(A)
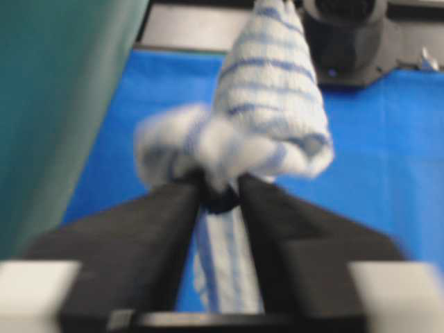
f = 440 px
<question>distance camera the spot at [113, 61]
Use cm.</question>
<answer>69.8 cm.</answer>
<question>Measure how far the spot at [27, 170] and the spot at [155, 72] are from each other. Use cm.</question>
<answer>30.4 cm.</answer>
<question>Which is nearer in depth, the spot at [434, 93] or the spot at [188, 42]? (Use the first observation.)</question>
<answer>The spot at [434, 93].</answer>
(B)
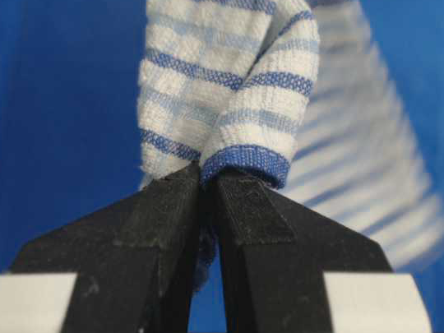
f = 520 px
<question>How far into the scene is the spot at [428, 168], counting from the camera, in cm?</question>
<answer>30.9 cm.</answer>
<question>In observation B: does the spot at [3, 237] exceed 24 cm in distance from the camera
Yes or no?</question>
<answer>Yes.</answer>
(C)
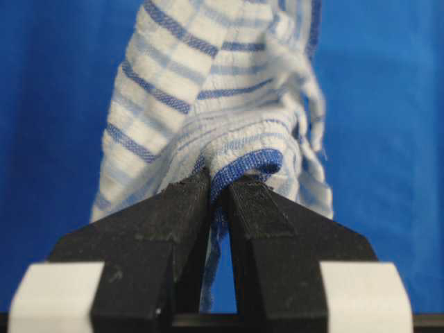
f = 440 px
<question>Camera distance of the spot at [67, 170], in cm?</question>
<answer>33.8 cm.</answer>
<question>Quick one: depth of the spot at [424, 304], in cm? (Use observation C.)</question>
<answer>29.8 cm.</answer>
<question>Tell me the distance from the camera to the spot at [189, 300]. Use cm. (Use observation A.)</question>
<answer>49.9 cm.</answer>
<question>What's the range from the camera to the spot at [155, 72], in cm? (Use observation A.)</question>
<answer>74.8 cm.</answer>
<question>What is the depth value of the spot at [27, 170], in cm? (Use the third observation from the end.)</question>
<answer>52.1 cm.</answer>
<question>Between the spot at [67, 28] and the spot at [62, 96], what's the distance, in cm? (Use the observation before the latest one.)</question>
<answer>4.6 cm.</answer>
